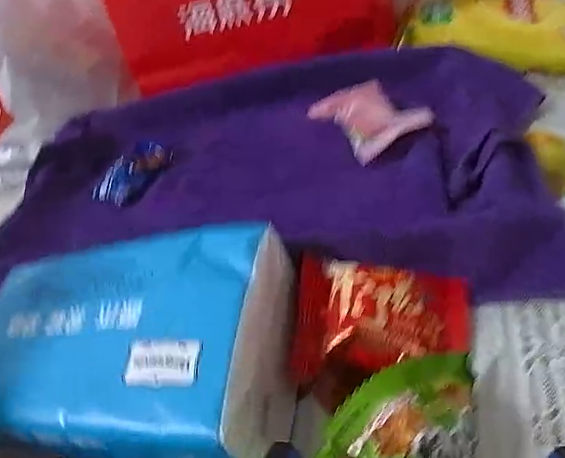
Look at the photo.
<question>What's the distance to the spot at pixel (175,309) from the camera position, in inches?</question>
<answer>About 6.1 inches</answer>
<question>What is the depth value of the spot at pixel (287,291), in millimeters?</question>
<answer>About 186 millimeters</answer>
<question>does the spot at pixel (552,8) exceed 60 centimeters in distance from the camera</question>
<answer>No</answer>
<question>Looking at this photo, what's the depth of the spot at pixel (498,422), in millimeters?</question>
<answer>About 147 millimeters</answer>
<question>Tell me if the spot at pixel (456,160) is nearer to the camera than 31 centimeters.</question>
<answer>Yes</answer>
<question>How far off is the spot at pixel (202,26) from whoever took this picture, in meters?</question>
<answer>About 0.370 meters</answer>
